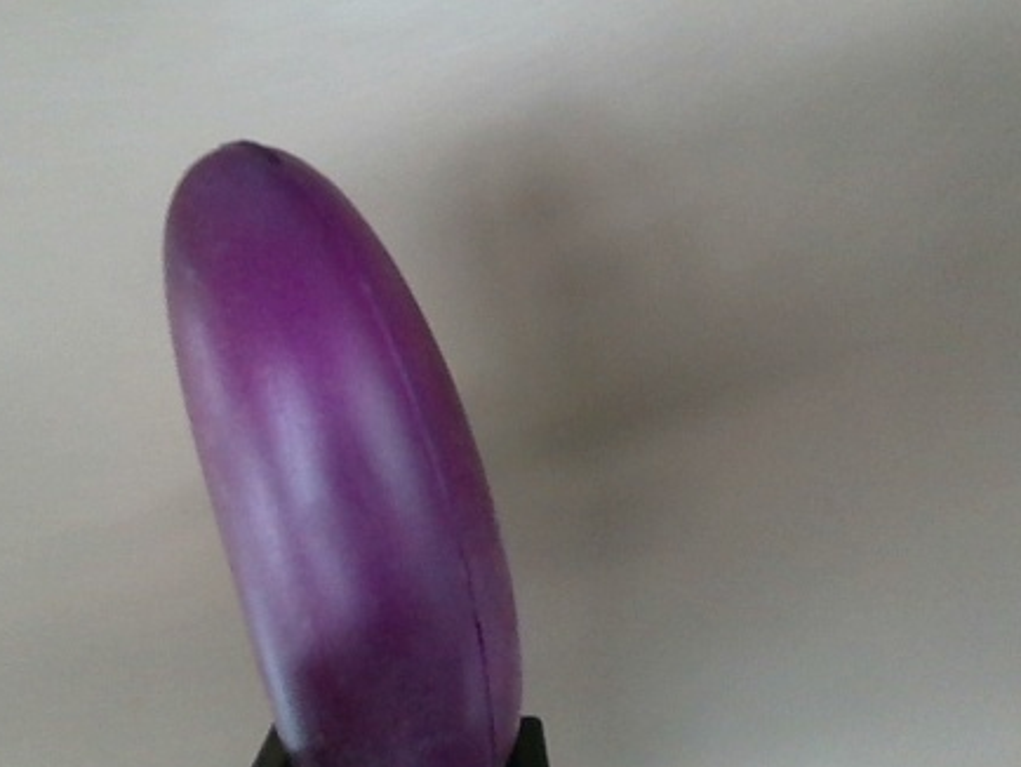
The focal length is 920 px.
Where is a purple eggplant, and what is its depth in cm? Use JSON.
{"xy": [332, 436], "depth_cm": 10.7}
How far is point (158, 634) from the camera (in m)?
0.33
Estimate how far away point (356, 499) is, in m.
0.11
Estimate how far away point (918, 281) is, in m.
0.27
